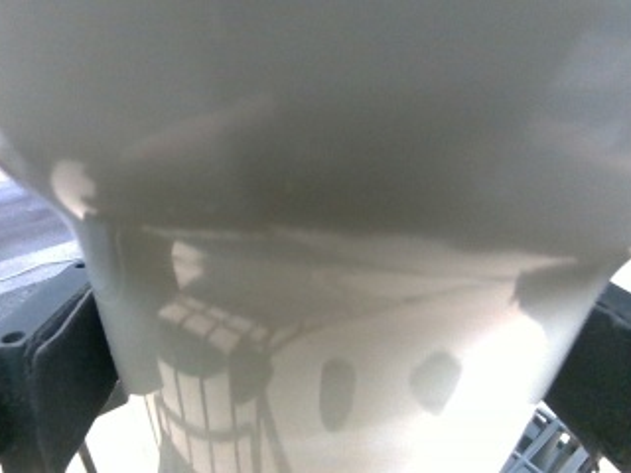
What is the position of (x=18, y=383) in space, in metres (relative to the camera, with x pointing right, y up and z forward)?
(-0.043, -0.021, 0.059)

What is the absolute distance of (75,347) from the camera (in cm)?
6.8

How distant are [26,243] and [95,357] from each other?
1.804 metres

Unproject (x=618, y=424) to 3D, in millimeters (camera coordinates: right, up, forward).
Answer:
(48, -30, 72)

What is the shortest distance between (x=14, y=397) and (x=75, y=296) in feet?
0.060

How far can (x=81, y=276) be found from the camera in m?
0.078

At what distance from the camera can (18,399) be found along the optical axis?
0.060 m

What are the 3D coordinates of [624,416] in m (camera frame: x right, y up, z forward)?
(0.048, -0.028, 0.071)

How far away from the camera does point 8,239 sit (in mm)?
1549

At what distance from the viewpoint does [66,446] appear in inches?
2.66

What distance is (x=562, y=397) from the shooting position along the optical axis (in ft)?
0.262

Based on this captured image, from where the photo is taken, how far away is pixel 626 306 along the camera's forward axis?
0.074 m

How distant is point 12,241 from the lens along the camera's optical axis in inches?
60.42

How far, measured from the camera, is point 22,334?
2.42 inches
